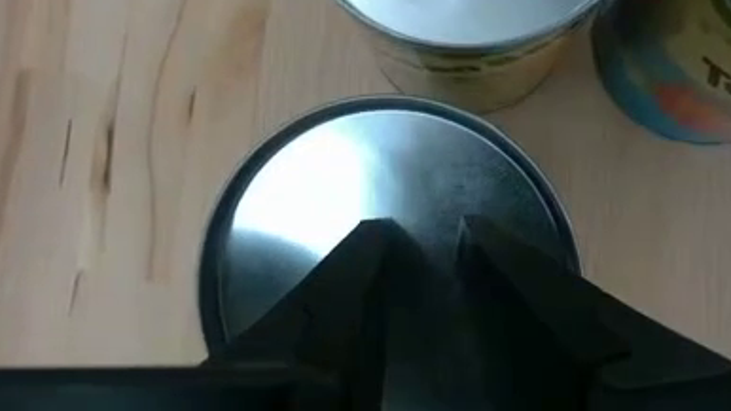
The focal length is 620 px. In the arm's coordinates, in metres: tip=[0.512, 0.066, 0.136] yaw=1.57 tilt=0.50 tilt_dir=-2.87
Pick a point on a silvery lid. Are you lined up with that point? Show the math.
Silvery lid: at (387, 158)
Going straight down, the gripper lands at: (422, 245)
Offset right in the image ≈ -0.006 m
Offset up in the image ≈ 0.016 m
Image right, in the arm's axes = (cos(yaw), sin(yaw)) = (cos(1.57), sin(1.57)) = (0.001, 1.000)
Image up, in the arm's axes = (-sin(yaw), cos(yaw)) = (-1.000, 0.001)
Move = offset right × image right + offset up × image up = -0.006 × (0.001, 1.000) + 0.016 × (-1.000, 0.001) = (-0.016, -0.006) m
Target = tip + move = (0.512, 0.066) + (-0.016, -0.006) = (0.496, 0.060) m
Length of the move = √((-0.016)² + (-0.006)²) = 0.017 m
Lined up (within 0.02 m)? 0.017 < 0.02, so yes
